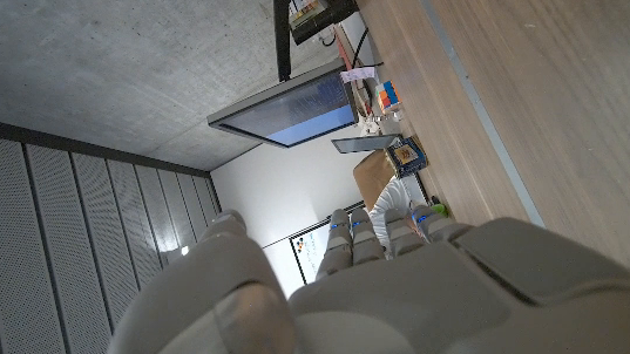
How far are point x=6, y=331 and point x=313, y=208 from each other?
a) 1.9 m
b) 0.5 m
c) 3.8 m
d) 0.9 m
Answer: a
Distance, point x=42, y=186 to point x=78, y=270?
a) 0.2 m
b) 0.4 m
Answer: b
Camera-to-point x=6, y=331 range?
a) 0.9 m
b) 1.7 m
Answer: a
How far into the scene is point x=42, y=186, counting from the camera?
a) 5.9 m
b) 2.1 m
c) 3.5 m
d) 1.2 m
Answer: d
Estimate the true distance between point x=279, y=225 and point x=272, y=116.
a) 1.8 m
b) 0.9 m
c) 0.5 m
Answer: a
